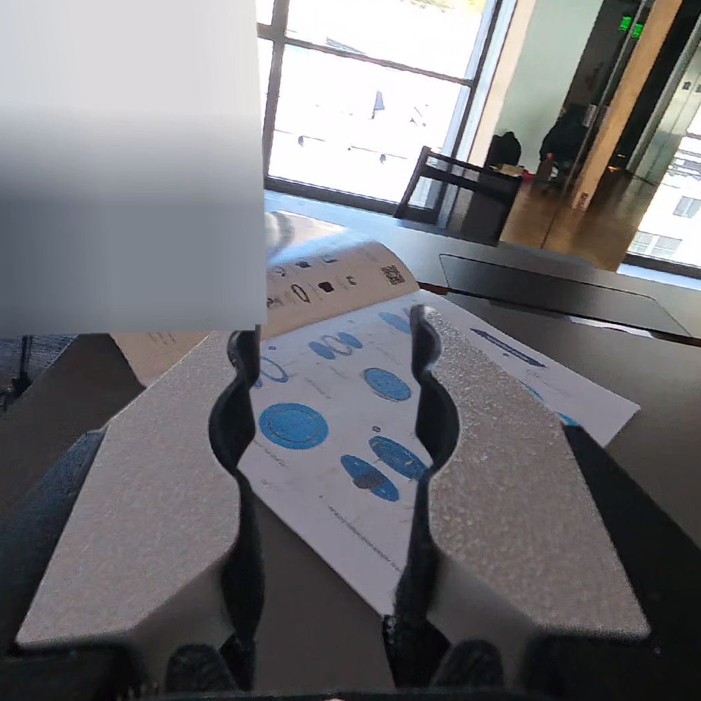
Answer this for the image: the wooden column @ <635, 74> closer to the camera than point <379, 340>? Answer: no
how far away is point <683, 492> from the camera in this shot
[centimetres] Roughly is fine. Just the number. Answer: 34
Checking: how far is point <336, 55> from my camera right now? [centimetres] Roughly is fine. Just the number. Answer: 326
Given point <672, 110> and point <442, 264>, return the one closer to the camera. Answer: point <442, 264>
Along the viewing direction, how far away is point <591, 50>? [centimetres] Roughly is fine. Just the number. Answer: 261
